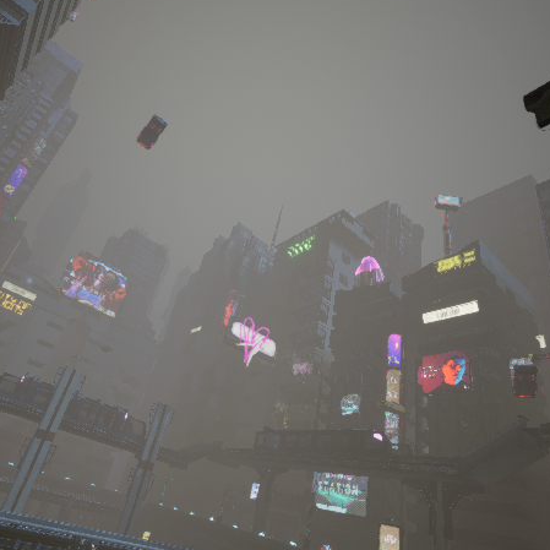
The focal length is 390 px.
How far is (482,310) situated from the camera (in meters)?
54.3

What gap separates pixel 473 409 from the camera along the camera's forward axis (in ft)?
162

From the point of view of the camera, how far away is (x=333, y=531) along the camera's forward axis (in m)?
54.2

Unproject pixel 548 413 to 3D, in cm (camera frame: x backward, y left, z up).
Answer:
(-8138, -5231, -2735)

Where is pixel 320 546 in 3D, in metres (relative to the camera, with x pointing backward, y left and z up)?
(-52.88, -5.91, -37.53)

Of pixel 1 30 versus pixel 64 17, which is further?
pixel 64 17

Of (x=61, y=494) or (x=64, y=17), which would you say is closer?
(x=64, y=17)

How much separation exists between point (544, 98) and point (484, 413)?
4251 centimetres

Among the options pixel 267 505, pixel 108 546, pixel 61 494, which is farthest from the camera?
pixel 61 494

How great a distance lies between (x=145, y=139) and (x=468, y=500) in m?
53.8

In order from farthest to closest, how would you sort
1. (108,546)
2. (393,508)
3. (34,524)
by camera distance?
(393,508) > (108,546) > (34,524)

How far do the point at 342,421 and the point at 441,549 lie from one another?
23.5 m

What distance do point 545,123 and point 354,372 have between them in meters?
57.9

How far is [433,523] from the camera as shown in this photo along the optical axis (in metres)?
37.8

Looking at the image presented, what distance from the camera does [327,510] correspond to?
54509 millimetres

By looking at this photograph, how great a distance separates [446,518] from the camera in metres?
38.0

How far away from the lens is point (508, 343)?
55748 mm

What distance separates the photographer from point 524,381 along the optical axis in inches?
1492

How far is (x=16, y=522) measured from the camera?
71.8 ft

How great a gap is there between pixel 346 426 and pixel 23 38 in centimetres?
6246

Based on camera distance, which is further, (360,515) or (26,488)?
(360,515)

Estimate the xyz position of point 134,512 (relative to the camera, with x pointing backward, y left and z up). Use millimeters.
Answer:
(-47825, 18588, -31186)

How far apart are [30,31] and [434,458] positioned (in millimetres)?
54555
